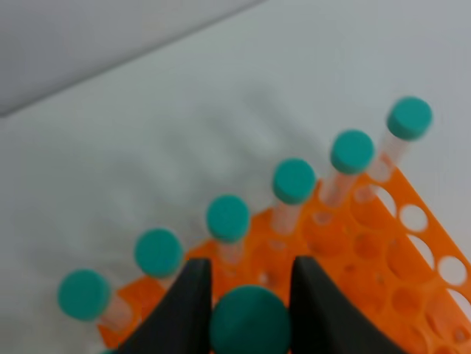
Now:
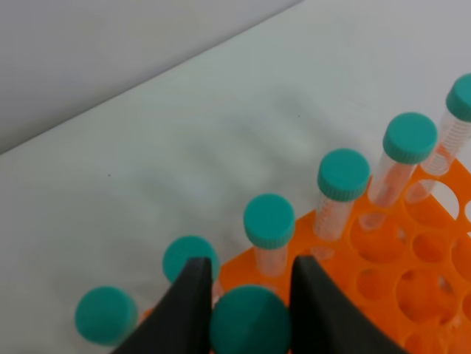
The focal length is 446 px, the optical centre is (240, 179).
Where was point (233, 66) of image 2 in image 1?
[206, 60]
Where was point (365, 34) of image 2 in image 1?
[331, 38]
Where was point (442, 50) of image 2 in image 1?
[399, 59]
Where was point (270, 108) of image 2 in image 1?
[239, 104]
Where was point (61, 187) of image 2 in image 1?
[37, 168]
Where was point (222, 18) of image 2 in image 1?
[198, 13]
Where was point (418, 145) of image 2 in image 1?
[358, 160]
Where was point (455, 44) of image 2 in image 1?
[411, 54]
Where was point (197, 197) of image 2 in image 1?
[166, 185]
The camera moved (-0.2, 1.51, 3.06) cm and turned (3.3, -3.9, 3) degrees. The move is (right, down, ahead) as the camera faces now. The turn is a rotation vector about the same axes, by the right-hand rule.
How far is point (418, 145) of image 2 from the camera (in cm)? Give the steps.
In image 1: (358, 160)
Lens distortion: small
Without the rotation = (358, 160) rotated by (-3.3, 3.9, -3) degrees = (390, 178)
Parallax in y = 178 − 145 = 33 px
Pixels from centre = 178 − 179 = -1 px
Depth = (focal length × move down − pixels from centre × move ahead) / parallax = (446 × 1.51 − (-1) × 3.06) / 33 = (673.46 − (-3.06)) / 33 = 676.52 / 33 = 20.5 cm
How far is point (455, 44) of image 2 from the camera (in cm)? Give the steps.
In image 1: (411, 54)
Lens distortion: small
Without the rotation = (411, 54) rotated by (-3.3, 3.9, -3) degrees = (438, 69)
Parallax in y = 69 − 44 = 25 px
Pixels from centre = 69 − 179 = -110 px
Depth = (focal length × move down − pixels from centre × move ahead) / parallax = (446 × 1.51 − (-110) × 3.06) / 25 = (673.46 − (-336.6)) / 25 = 1010.06 / 25 = 40.4 cm
